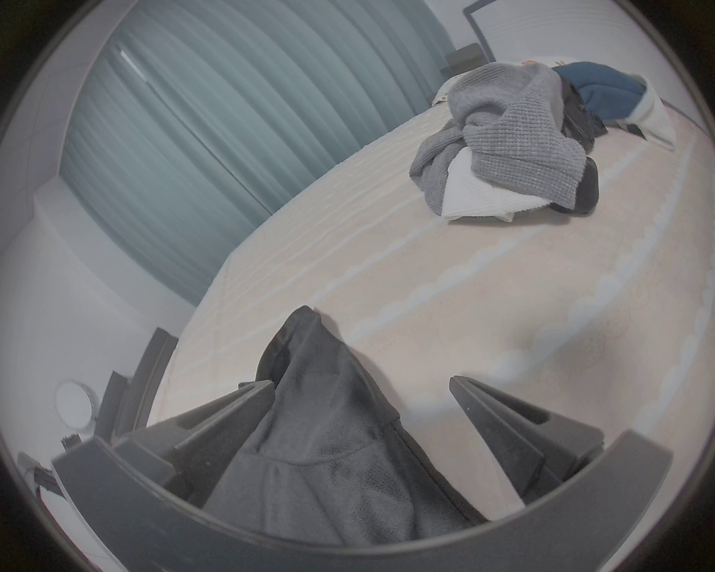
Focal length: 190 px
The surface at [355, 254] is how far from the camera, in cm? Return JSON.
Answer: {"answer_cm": 23.9}
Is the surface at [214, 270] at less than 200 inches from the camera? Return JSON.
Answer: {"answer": true}
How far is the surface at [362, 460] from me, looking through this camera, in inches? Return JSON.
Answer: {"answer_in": 3.5}
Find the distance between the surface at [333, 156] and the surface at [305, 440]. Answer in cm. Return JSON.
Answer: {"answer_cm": 134.9}
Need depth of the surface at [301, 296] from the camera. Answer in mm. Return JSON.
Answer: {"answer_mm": 253}
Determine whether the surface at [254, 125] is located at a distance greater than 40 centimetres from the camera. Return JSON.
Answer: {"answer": true}
